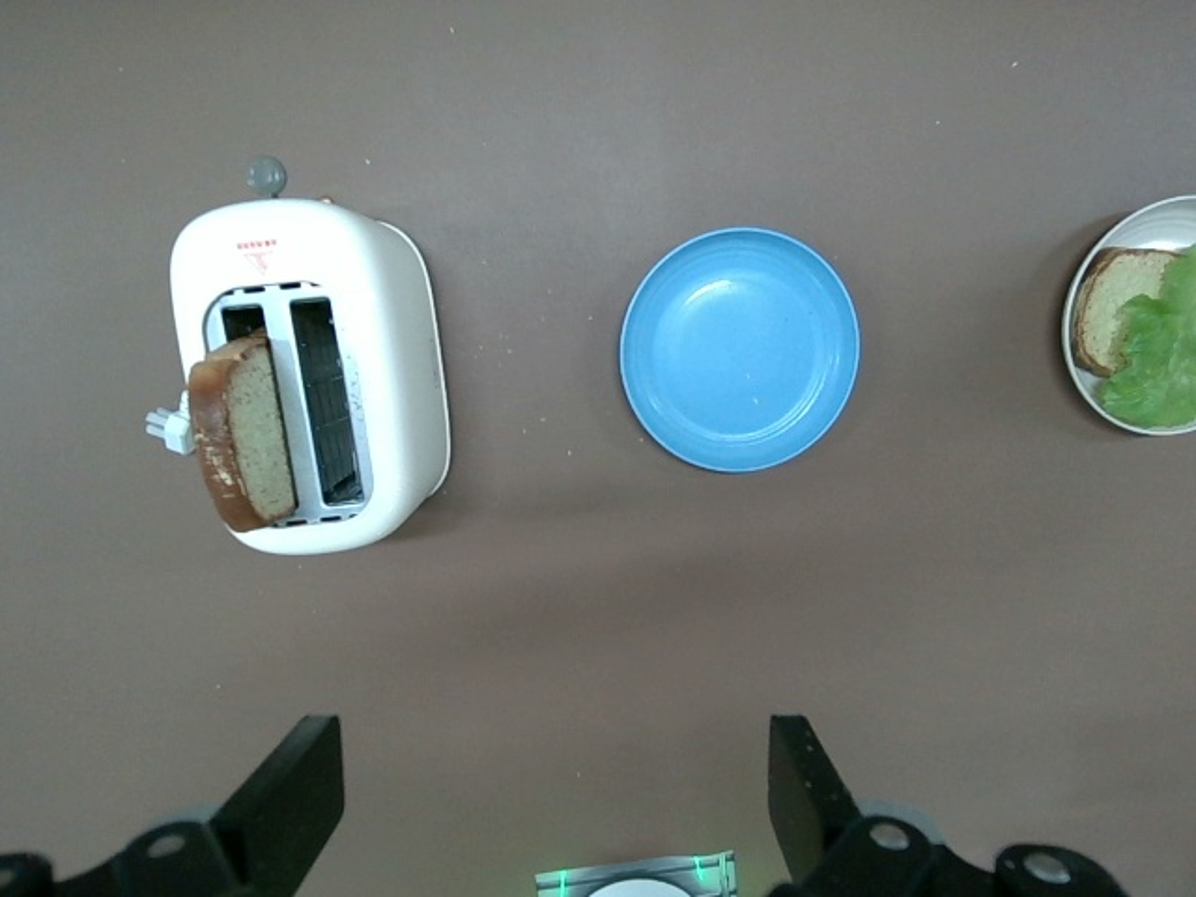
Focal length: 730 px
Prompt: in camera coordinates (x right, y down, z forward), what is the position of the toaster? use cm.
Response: (-17.8, -11.1, 43.5)

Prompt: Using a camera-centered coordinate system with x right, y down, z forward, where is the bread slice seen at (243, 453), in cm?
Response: (-19.8, -0.2, 39.6)

